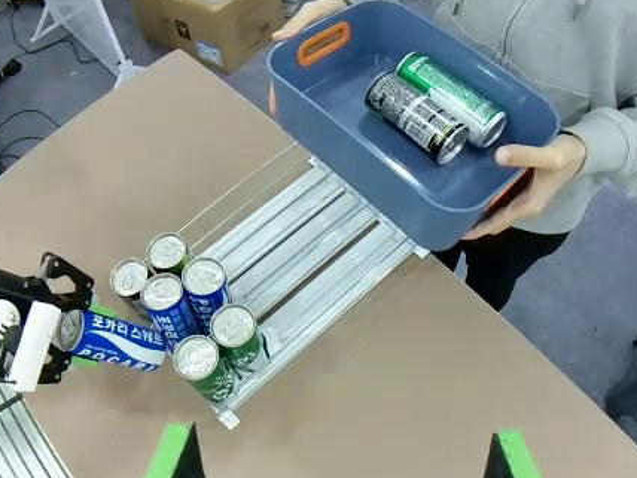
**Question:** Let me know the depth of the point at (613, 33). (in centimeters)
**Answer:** 47.5

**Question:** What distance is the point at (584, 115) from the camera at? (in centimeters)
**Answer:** 52.9

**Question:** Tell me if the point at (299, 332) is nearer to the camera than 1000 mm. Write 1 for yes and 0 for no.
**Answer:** 1

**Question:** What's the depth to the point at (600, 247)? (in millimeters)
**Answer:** 1765

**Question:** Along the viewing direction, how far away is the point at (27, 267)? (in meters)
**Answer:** 0.800

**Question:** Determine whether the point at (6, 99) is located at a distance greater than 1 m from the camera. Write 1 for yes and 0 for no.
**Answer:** 1

